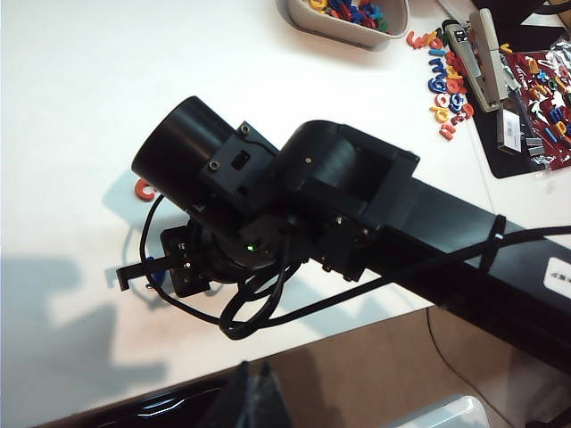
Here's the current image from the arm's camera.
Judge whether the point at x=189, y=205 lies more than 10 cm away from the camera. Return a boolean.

True

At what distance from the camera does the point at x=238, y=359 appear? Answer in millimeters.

Approximately 425 mm.

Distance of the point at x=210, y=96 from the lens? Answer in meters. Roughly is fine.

Its depth is about 0.48 m.

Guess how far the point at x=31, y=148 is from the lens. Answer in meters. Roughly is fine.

0.39 m.

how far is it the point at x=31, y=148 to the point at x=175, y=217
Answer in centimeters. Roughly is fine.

About 15 cm, straight-line.

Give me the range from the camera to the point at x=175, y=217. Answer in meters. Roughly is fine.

Close to 0.43 m.

